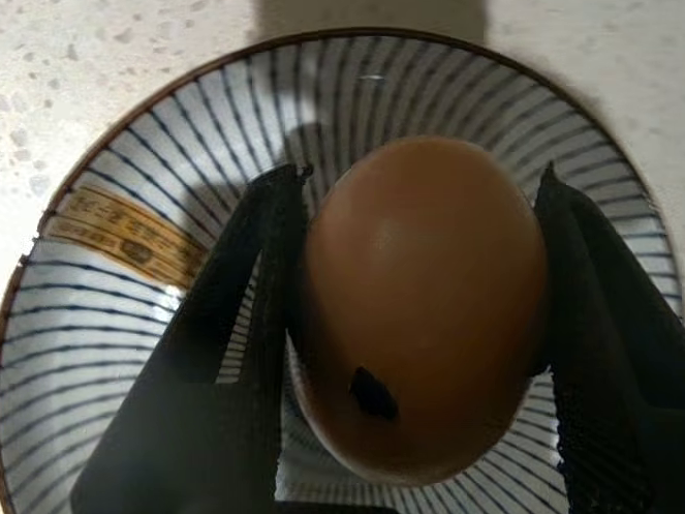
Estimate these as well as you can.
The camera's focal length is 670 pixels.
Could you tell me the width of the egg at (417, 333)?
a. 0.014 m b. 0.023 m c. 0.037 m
c.

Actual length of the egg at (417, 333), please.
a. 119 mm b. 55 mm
b.

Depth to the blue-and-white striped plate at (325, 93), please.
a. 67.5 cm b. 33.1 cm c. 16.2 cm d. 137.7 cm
c.

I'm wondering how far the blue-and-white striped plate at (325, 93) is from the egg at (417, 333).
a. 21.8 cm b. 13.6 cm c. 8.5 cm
c.

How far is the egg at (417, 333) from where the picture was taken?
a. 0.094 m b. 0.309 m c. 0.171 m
a.

